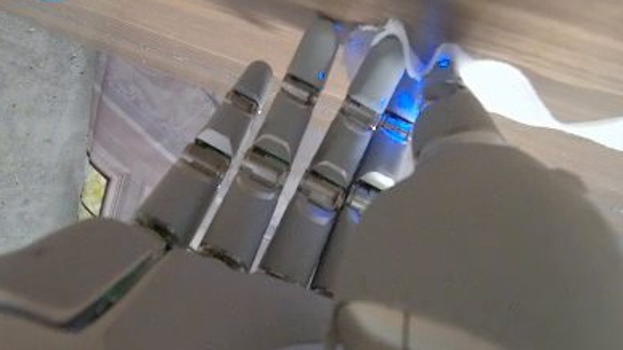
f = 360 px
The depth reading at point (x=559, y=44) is 97 mm.
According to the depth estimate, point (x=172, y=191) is 97 mm from the camera.
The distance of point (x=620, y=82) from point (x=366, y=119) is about 70 mm.
